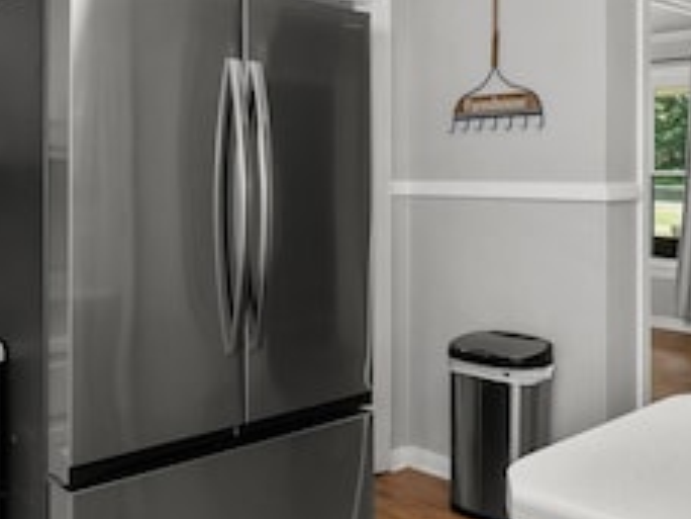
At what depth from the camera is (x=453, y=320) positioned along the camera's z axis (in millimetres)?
3844

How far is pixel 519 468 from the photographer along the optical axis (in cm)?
134

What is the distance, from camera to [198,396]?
7.03 feet

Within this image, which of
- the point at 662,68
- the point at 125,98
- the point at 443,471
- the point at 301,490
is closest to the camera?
the point at 125,98

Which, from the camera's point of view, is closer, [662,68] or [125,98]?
[125,98]

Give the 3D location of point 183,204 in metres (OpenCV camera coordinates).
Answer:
(-0.38, -0.14, 2.08)

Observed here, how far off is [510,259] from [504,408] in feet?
2.04

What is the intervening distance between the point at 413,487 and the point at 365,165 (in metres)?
1.83

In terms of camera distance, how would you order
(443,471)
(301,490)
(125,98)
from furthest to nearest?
(443,471) > (301,490) > (125,98)

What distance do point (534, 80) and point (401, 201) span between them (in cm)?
85

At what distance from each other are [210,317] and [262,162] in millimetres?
407

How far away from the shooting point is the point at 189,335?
6.93ft

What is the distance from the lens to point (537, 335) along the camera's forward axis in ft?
11.6

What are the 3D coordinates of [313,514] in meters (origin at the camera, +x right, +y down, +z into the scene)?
(-0.08, 0.68, 2.45)

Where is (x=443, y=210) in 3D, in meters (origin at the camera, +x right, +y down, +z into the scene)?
(0.44, -0.23, 3.83)

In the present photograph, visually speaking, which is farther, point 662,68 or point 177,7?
point 662,68

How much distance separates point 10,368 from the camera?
2.13 metres

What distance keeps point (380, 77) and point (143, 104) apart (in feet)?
6.51

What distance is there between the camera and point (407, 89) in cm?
391

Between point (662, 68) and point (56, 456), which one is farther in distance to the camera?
point (662, 68)

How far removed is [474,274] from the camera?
3.75 metres

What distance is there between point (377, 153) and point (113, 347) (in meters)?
2.03

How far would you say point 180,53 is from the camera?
204cm
